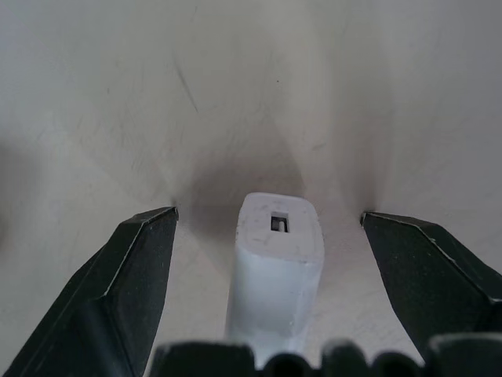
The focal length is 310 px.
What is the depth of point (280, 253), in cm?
7.4
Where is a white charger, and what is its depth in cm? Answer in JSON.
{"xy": [279, 243], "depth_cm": 7.7}
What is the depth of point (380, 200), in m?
0.104
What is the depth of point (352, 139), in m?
0.098
